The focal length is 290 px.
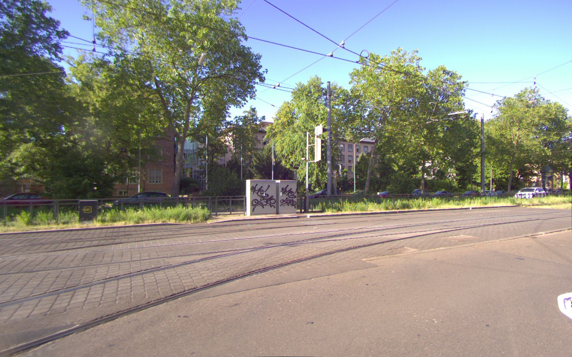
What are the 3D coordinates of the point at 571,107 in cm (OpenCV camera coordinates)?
(4680, -1158, 4847)

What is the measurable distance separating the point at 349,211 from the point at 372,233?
6504mm

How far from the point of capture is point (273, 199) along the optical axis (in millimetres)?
14731

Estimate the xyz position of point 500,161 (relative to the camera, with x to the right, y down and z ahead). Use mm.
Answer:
(38282, -3360, 52765)

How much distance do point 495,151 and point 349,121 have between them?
86.6 feet

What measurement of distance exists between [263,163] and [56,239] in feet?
167

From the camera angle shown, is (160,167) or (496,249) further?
(160,167)

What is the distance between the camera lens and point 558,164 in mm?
53368

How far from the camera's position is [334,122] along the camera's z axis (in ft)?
108

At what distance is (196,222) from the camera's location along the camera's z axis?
1144 cm

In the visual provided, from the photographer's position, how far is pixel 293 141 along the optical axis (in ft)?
161

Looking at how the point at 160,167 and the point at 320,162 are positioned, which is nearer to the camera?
the point at 320,162

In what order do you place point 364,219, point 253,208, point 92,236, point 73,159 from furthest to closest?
point 73,159, point 253,208, point 364,219, point 92,236

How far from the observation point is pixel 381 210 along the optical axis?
16.3m

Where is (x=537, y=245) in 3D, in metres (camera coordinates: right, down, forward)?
(6.41, 1.59, 7.53)

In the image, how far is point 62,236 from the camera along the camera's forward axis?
27.8ft

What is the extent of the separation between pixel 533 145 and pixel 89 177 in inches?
2268

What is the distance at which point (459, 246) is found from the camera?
701cm

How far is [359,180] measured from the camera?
178 ft

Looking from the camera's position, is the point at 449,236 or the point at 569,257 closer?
the point at 569,257

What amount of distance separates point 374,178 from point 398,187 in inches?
883

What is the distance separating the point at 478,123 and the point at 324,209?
4741 centimetres

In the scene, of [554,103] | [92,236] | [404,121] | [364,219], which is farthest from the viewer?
[554,103]
